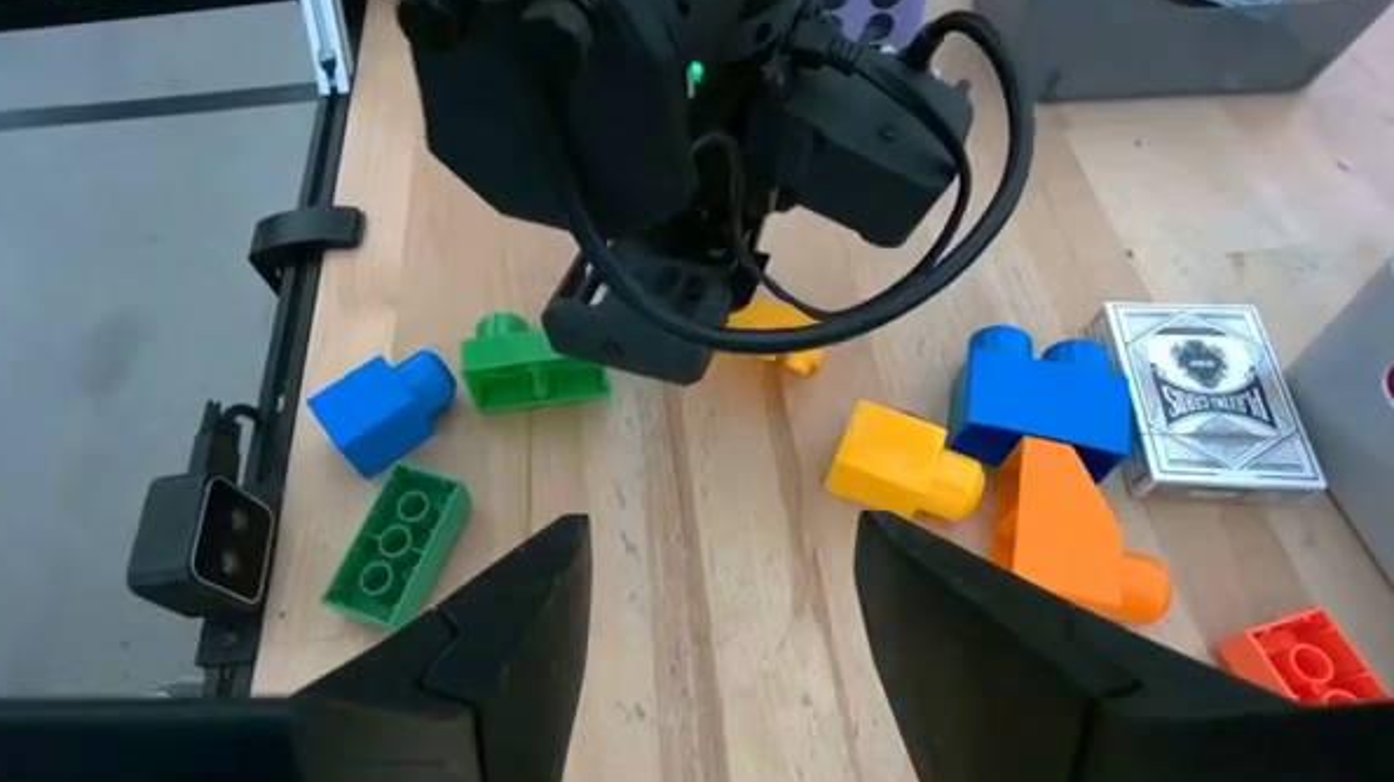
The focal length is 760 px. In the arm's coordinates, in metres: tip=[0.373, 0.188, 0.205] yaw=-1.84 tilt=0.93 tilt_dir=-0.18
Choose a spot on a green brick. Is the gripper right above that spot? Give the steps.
Green brick: pixel (418, 516)
Spot straight below the gripper: (743, 750)
Offset right in the picture ≈ -0.130 m
Offset up in the picture ≈ 0.090 m
Picture right, in the arm's axes = (cos(yaw), sin(yaw)) = (cos(-1.84), sin(-1.84)) = (-0.266, -0.964)
Picture up, in the arm's axes = (-sin(yaw), cos(yaw)) = (0.964, -0.266)
Move = offset right × picture right + offset up × picture up = -0.130 × (-0.266, -0.964) + 0.090 × (0.964, -0.266) = (0.121, 0.101) m
Goal = tip + move = (0.373, 0.188) + (0.121, 0.101) = (0.494, 0.289) m
Distance to move = √(0.121² + 0.101²) = 0.158 m
Lined up (within 0.02 m)? 0.158 ≥ 0.02, so no
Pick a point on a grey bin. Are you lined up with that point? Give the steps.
Grey bin: pixel (1104, 40)
Spot straight below the gripper: (743, 750)
Offset right in the picture ≈ 0.217 m
Offset up in the picture ≈ 0.340 m
Picture right, in the arm's axes = (cos(yaw), sin(yaw)) = (cos(-1.84), sin(-1.84)) = (-0.266, -0.964)
Picture up, in the arm's axes = (-sin(yaw), cos(yaw)) = (0.964, -0.266)
Move = offset right × picture right + offset up × picture up = 0.217 × (-0.266, -0.964) + 0.340 × (0.964, -0.266) = (0.270, -0.300) m
Goal = tip + move = (0.373, 0.188) + (0.270, -0.300) = (0.643, -0.112) m
Distance to move = √(0.270² + (-0.300)²) = 0.404 m
Lined up (within 0.02 m)? 0.404 ≥ 0.02, so no
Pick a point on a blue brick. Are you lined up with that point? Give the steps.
Blue brick: pixel (376, 408)
Spot straight below the gripper: (743, 750)
Offset right in the picture ≈ -0.147 m
Offset up in the picture ≈ 0.132 m
Picture right, in the arm's axes = (cos(yaw), sin(yaw)) = (cos(-1.84), sin(-1.84)) = (-0.266, -0.964)
Picture up, in the arm's axes = (-sin(yaw), cos(yaw)) = (0.964, -0.266)
Move = offset right × picture right + offset up × picture up = -0.147 × (-0.266, -0.964) + 0.132 × (0.964, -0.266) = (0.166, 0.107) m
Goal = tip + move = (0.373, 0.188) + (0.166, 0.107) = (0.539, 0.295) m
Distance to move = √(0.166² + 0.107²) = 0.197 m
Lined up (within 0.02 m)? 0.197 ≥ 0.02, so no
